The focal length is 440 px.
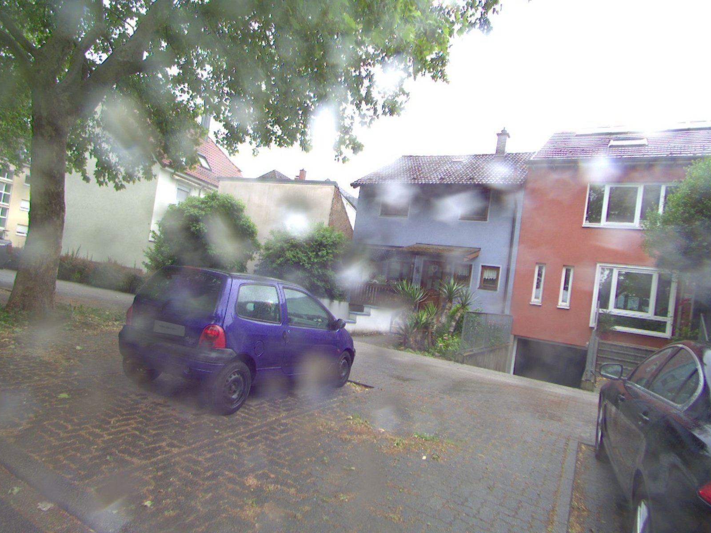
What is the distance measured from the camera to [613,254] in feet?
48.8

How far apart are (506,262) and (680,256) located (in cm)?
710

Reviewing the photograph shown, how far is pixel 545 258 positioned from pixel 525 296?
4.82ft

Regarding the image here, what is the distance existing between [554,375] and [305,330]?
1293 cm

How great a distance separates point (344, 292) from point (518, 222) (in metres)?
7.57

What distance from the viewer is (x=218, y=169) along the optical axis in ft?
106

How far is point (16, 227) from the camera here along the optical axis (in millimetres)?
47400

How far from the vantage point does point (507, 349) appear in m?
15.0

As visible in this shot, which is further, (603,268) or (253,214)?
(253,214)

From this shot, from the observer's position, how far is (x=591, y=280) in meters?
15.1

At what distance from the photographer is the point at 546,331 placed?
51.0ft

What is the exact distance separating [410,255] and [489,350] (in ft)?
17.5

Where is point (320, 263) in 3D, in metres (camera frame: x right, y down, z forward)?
(-1.45, -0.12, 17.88)

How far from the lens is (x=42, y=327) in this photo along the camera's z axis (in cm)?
720

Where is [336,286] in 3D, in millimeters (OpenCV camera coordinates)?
(-785, 781, 17700)

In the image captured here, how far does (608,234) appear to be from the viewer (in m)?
15.0

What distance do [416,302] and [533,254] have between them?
5.97m

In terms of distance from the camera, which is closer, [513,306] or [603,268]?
[603,268]

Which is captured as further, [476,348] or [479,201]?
[479,201]

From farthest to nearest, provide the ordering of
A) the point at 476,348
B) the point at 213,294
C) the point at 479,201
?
the point at 479,201 > the point at 476,348 > the point at 213,294

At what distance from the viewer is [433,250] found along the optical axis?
53.5ft

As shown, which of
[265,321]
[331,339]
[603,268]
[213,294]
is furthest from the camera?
[603,268]

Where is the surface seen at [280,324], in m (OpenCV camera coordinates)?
(-0.89, 0.66, 5.13)
